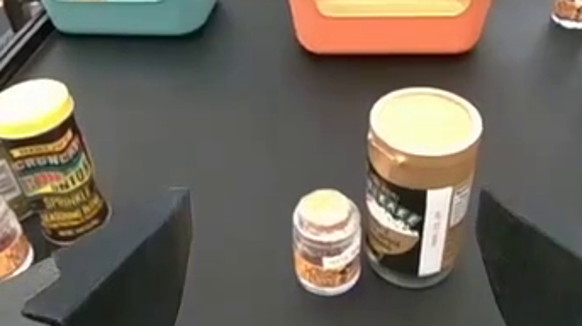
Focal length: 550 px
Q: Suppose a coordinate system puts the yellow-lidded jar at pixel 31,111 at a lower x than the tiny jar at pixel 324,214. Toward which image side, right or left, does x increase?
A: right
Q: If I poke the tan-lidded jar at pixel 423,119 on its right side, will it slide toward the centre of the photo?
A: yes
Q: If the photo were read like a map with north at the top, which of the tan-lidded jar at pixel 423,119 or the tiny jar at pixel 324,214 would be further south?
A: the tiny jar
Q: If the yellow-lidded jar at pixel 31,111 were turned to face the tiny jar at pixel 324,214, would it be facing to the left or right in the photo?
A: right
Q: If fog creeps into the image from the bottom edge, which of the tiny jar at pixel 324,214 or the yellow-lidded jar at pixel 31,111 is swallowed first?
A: the tiny jar
